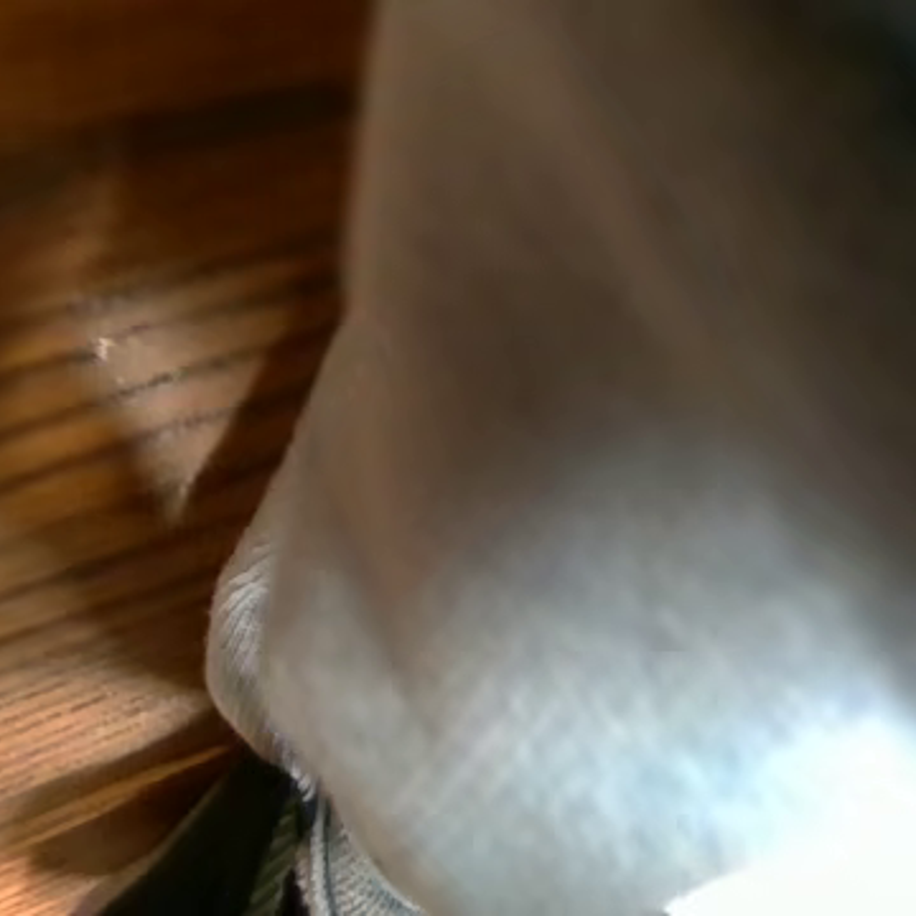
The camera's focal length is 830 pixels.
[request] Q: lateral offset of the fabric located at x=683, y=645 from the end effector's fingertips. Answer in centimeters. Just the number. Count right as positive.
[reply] 2.4
